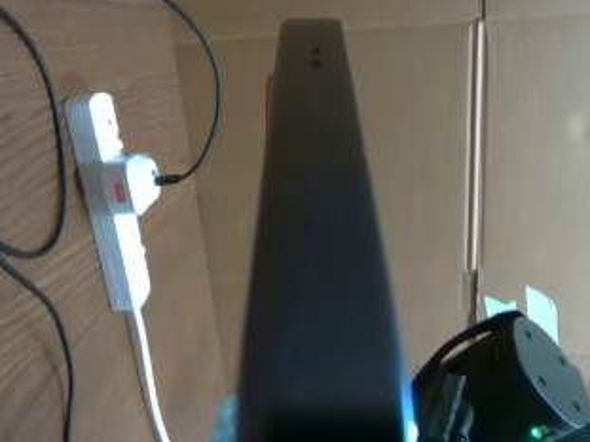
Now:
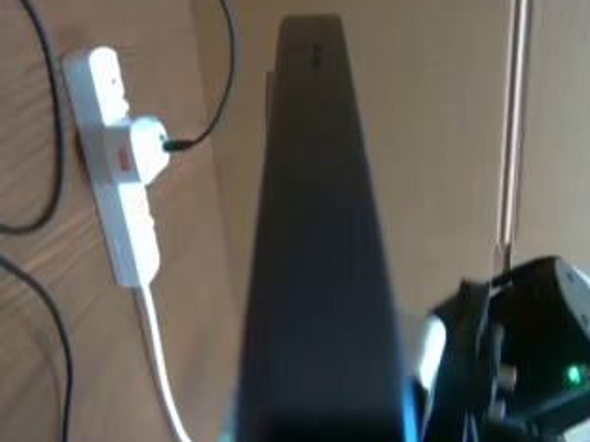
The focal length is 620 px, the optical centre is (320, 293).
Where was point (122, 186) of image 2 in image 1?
[117, 217]
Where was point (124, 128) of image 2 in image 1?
[119, 163]
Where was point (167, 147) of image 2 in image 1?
[159, 181]
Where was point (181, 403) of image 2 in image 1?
[169, 424]
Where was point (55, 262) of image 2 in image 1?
[59, 284]
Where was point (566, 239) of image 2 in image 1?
[529, 266]
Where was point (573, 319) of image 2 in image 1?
moved
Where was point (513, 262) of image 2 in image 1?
[480, 288]
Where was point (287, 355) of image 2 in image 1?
on the gripper
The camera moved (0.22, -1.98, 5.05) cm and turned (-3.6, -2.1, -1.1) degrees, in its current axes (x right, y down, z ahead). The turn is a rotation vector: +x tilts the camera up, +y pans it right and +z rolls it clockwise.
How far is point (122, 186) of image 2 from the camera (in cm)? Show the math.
Match in image 1: (117, 217)
Lens distortion: small
With the camera's turn undone = (117, 217) rotated by (3.6, 2.1, 1.1) degrees = (142, 175)
Parallax in x = 142 - 122 = 20 px
Pixels from centre = 142 - 320 = -178 px
Depth = (focal length * move right - pixels from centre * move ahead) / parallax = (620 * 0.22 - (-178) * 5.05) / 20 = (136.4 - (-898.9)) / 20 = 1035.3 / 20 = 51.8 cm
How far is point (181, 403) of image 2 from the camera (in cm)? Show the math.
Match in image 1: (169, 424)
Lens distortion: small
With the camera's turn undone = (169, 424) rotated by (3.6, 2.1, 1.1) degrees = (192, 380)
Parallax in y = 380 - 403 = -23 px
Pixels from centre = 380 - 293 = 87 px
Depth = (focal length * move down - pixels from centre * move ahead) / parallax = (620 * (-1.98) - 87 * 5.05) / (-23) = (-1227.6 - 439.35) / (-23) = -1666.95 / (-23) = 72.5 cm
